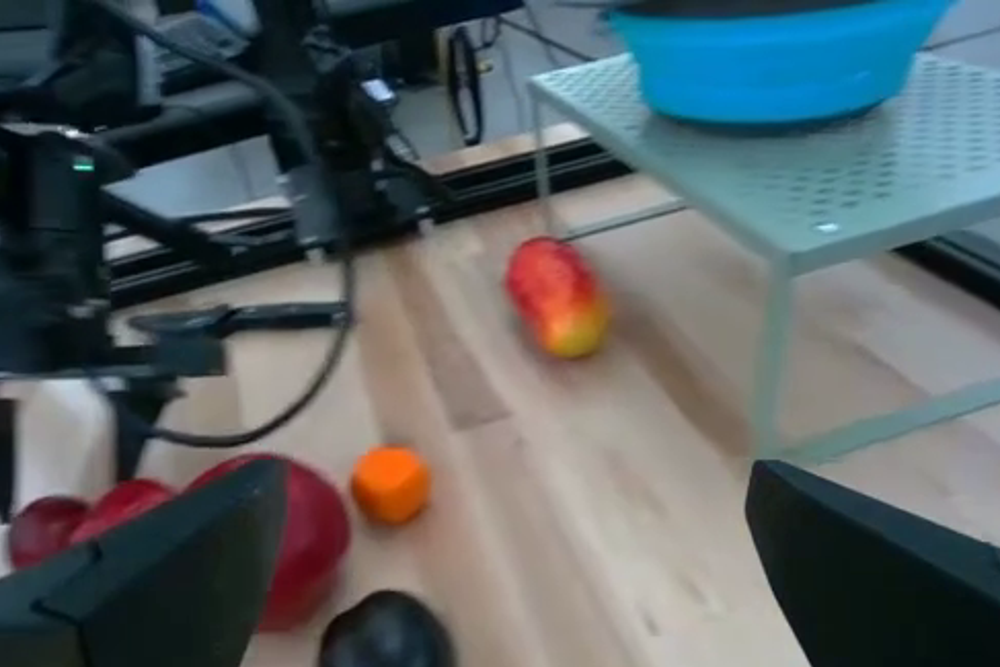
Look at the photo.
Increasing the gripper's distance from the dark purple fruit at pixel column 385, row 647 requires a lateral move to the right.
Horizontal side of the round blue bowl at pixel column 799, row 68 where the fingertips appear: left
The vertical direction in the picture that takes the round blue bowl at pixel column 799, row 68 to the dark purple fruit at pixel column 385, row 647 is down.
